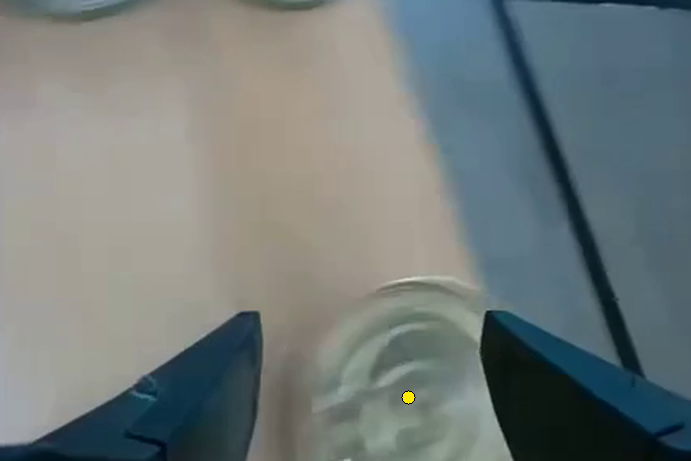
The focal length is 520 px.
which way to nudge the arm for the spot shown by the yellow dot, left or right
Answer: right
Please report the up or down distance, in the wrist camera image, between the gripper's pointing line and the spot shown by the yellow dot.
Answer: 47 millimetres down
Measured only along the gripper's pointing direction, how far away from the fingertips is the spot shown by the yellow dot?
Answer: 44 millimetres
